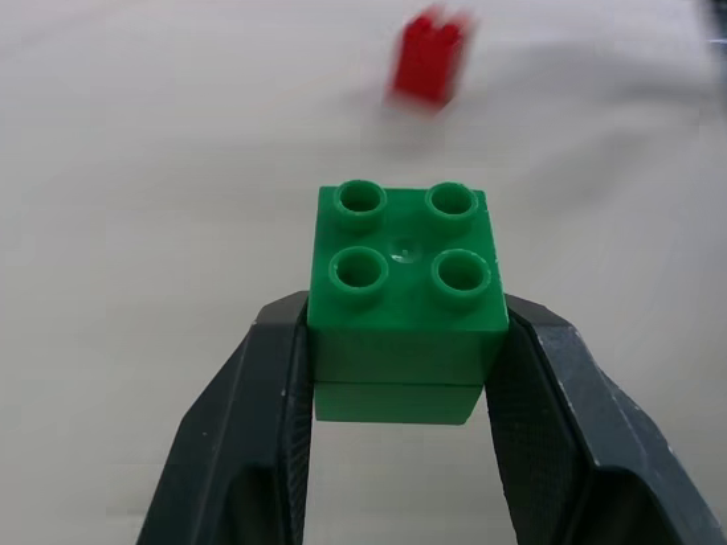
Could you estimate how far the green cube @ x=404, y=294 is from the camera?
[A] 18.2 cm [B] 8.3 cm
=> B
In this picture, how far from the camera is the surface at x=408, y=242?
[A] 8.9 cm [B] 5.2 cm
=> A
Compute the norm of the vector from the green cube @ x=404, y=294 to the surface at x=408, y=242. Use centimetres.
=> 1.1 cm
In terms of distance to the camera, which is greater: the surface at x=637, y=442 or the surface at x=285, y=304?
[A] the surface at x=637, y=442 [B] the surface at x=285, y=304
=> B
